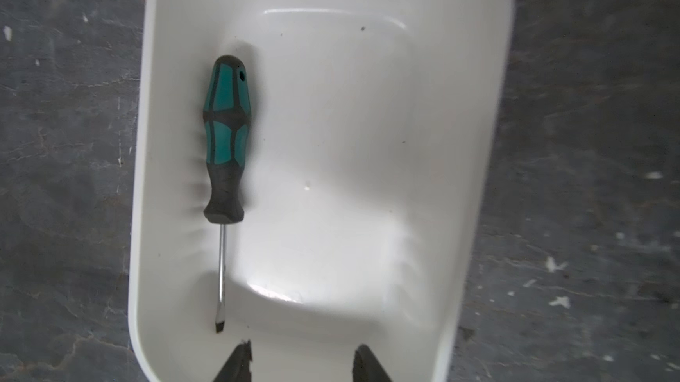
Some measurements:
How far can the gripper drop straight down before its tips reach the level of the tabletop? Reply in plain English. The drop is 0.101 m.
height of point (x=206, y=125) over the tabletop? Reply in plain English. Its height is 0.028 m.
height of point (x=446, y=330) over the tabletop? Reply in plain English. It's 0.067 m up.
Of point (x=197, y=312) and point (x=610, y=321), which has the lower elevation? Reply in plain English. It's point (x=610, y=321).
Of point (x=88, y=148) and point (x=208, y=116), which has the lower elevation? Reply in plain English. Point (x=88, y=148) is lower.
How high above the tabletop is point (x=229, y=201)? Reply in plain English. It's 0.026 m up.
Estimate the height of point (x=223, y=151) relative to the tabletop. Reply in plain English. Its height is 0.030 m.
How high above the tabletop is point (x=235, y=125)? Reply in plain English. Its height is 0.028 m.
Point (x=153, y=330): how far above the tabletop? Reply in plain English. It's 0.057 m up.
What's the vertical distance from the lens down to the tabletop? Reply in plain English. The camera is at 0.189 m.
